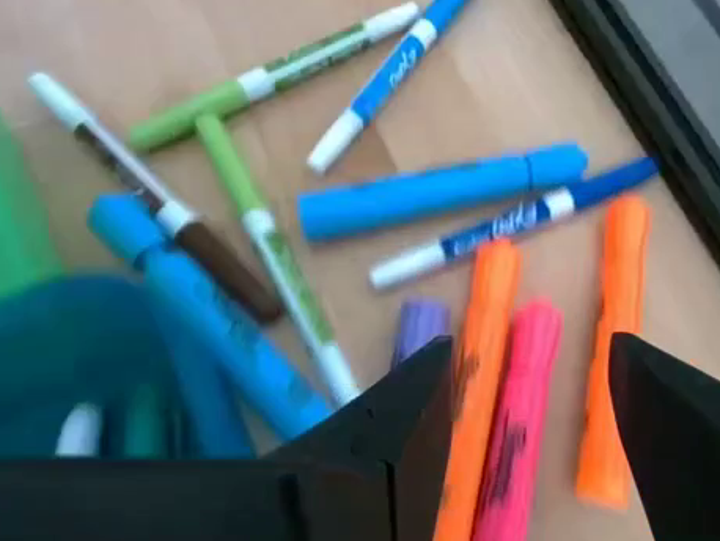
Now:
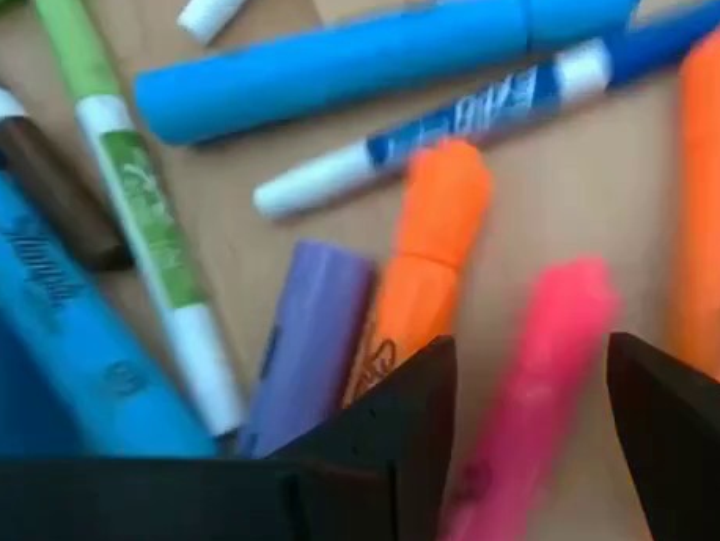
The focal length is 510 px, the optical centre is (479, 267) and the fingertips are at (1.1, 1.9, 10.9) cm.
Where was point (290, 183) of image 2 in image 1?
[394, 266]
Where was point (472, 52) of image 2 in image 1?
[499, 192]
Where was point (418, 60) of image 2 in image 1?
[470, 196]
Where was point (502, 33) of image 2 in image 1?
[516, 182]
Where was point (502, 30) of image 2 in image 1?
[516, 181]
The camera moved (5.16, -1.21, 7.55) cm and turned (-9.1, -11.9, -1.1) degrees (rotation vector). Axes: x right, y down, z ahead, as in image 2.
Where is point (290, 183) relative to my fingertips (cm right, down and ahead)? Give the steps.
Same point in image 1: (394, 266)
Lens distortion: small
Corrected for the turn = (394, 266) rotated by (9.1, 11.9, 1.1) degrees = (501, 184)
Parallax in x = 501 − 290 = 211 px
Pixels from centre = 501 − 479 = 22 px
Depth = (focal length × move right − pixels from centre × move ahead) ÷ parallax = (510 × 5.16 − 22 × 7.55) ÷ 211 = (2631.6 − 166.1) ÷ 211 = 2465.5 ÷ 211 = 11.7 cm
Right of the camera = (x − centre x) × depth ÷ focal length = (290 − 479) × 11.7 ÷ 510 = -4.3 cm
Down from the camera = (y − centre y) × depth ÷ focal length = (183 − 267) × 11.7 ÷ 510 = -1.9 cm
From the fingertips = (right, down, depth) − fingertips = (-4.3, -1.9, 11.7) − (1.1, 1.9, 10.9) = (-5.4, -3.8, 0.8) cm
Between the fingers? no
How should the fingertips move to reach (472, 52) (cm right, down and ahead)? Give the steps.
Same point in image 1: (499, 192)
Lens distortion: small
Corrected for the turn = (499, 192) rotated by (9.1, 11.9, 1.1) degrees = (613, 104)
Parallax in x = 613 − 472 = 141 px
Pixels from centre = 613 − 479 = 134 px
Depth = (focal length × move right − pixels from centre × move ahead) ÷ parallax = (510 × 5.16 − 134 × 7.55) ÷ 141 = (2631.6 − 1011.7) ÷ 141 = 1619.9 ÷ 141 = 11.5 cm
Right of the camera = (x − centre x) × depth ÷ focal length = (472 − 479) × 11.5 ÷ 510 = -0.2 cm
Down from the camera = (y − centre y) × depth ÷ focal length = (52 − 267) × 11.5 ÷ 510 = -4.8 cm
From the fingertips = (right, down, depth) − fingertips = (-0.2, -4.8, 11.5) − (1.1, 1.9, 10.9) = (-1.3, -6.7, 0.6) cm
Between the fingers? no
